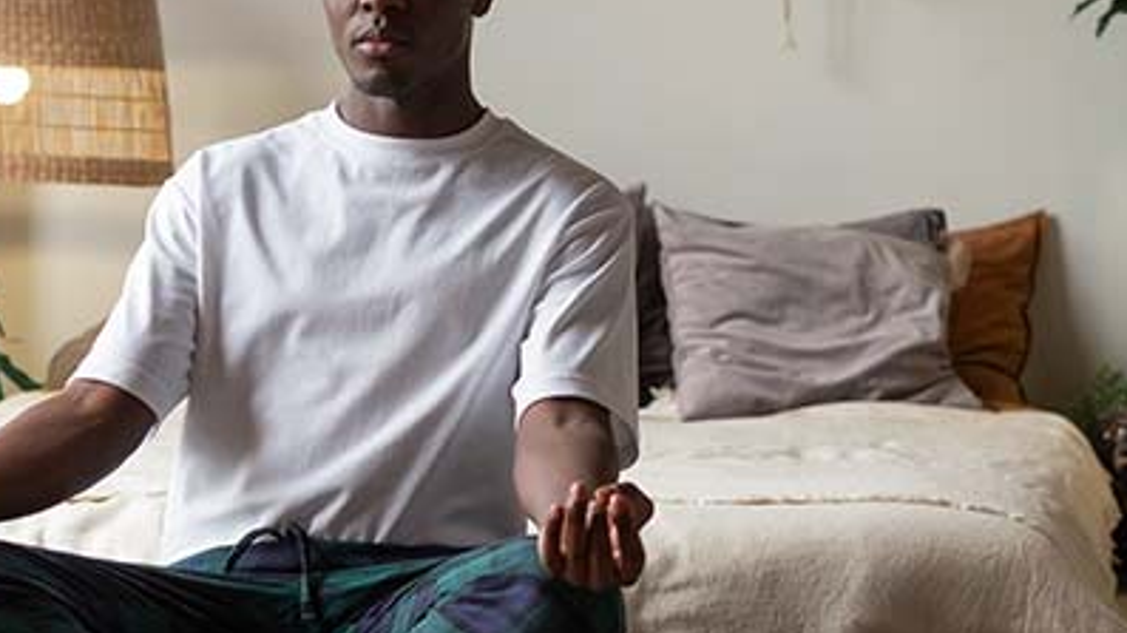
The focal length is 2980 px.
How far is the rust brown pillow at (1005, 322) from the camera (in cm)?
510.9
